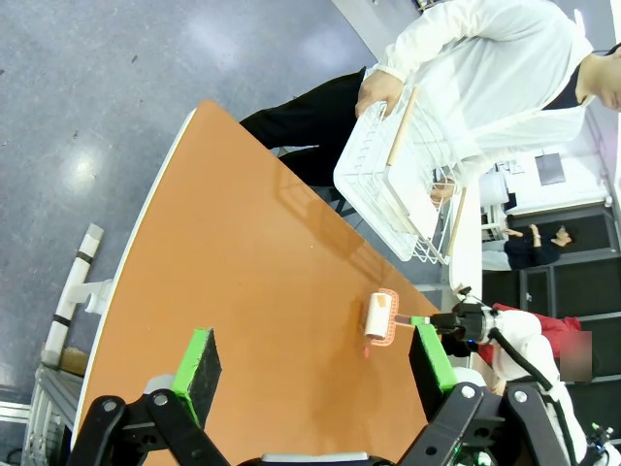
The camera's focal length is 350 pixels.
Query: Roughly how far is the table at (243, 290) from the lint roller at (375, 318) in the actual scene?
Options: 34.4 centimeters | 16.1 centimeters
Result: 34.4 centimeters
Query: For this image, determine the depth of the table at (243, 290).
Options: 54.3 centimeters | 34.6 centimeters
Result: 54.3 centimeters
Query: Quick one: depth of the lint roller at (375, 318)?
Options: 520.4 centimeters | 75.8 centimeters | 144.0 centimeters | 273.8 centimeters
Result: 75.8 centimeters
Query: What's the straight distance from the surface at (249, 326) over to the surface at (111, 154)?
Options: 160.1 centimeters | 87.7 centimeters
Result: 87.7 centimeters
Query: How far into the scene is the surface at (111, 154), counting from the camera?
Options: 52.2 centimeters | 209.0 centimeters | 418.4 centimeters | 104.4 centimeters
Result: 104.4 centimeters
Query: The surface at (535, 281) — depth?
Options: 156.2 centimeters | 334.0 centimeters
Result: 334.0 centimeters
